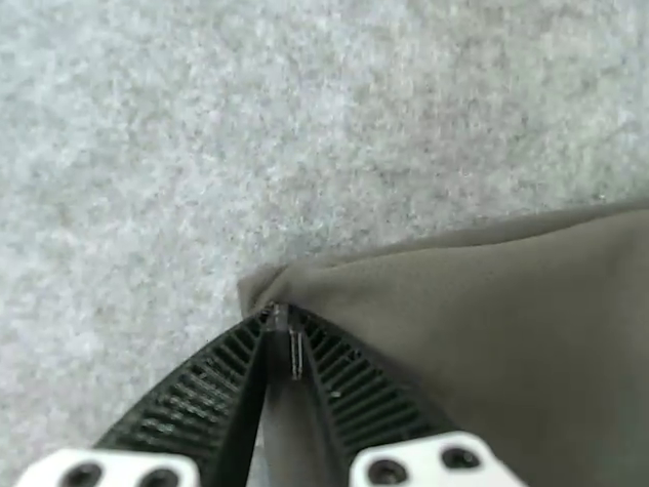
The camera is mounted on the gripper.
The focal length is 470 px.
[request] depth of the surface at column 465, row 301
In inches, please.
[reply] Its depth is about 5 inches.
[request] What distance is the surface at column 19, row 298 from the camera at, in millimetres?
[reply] It's roughly 114 millimetres from the lens.
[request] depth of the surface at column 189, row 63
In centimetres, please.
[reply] That's 12 centimetres.
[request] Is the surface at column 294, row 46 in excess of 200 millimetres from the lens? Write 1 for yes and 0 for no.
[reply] 0
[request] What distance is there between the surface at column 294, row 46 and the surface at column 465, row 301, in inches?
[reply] My estimate is 3 inches.
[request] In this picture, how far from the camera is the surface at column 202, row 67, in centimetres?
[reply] The camera is 12 centimetres from the surface at column 202, row 67.
